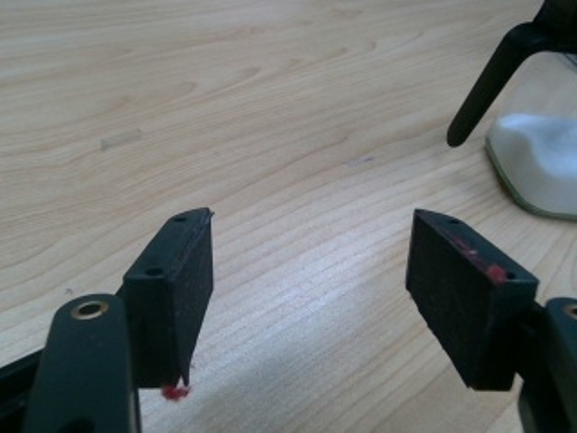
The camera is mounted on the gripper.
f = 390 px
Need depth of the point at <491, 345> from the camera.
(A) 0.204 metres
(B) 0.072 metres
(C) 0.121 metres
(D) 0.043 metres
(B)
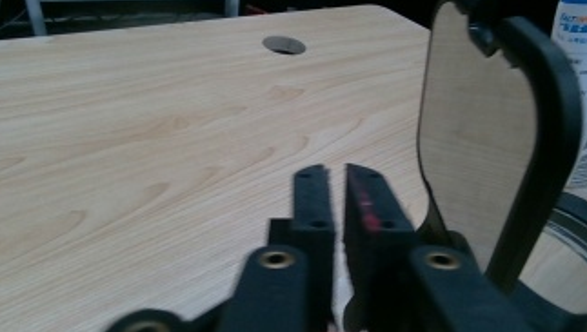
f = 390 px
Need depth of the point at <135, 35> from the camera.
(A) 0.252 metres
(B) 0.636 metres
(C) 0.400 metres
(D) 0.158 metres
(C)
